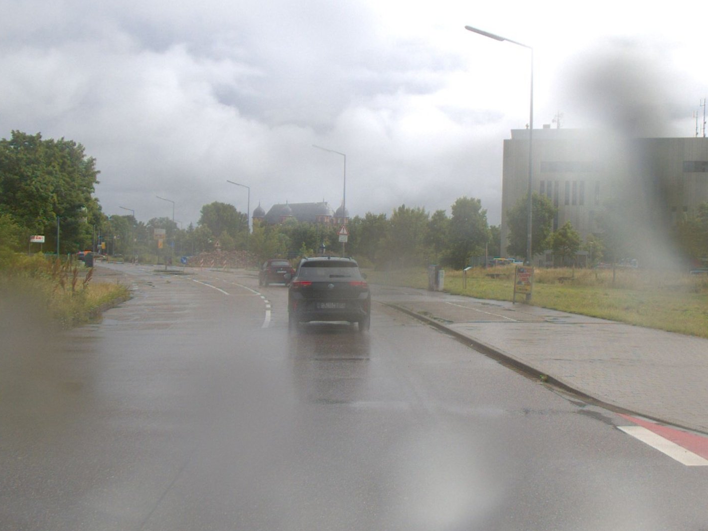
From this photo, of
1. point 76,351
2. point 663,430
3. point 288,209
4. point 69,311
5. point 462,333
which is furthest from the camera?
point 288,209

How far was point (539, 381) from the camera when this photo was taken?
33.8 ft

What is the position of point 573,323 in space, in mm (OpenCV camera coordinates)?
(4950, 1254, 18060)

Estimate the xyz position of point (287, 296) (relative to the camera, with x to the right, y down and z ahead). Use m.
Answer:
(-1.33, 0.60, 16.41)

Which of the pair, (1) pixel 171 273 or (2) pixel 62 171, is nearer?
(1) pixel 171 273

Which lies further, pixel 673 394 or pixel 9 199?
pixel 9 199

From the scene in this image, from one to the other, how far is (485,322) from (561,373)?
7846mm

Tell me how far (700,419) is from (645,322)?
1117 cm

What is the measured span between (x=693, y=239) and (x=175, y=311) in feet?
159

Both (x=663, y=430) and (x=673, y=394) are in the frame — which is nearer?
(x=663, y=430)

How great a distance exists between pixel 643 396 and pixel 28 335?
11957 mm

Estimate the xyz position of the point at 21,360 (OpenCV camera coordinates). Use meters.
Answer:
(-6.42, 1.75, 15.95)

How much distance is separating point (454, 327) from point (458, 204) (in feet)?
183

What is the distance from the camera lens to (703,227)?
62.6m

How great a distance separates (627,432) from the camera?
23.6ft

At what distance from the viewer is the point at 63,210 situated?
6793cm

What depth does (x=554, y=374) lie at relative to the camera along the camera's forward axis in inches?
406

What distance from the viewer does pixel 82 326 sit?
21.2 metres

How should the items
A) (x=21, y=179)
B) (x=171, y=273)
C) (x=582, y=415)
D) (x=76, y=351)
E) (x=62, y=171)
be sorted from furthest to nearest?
1. (x=62, y=171)
2. (x=171, y=273)
3. (x=21, y=179)
4. (x=76, y=351)
5. (x=582, y=415)

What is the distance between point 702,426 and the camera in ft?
25.0

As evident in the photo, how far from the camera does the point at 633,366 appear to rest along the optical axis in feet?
36.5

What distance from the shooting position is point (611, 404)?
862cm

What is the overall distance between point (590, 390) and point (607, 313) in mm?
11947
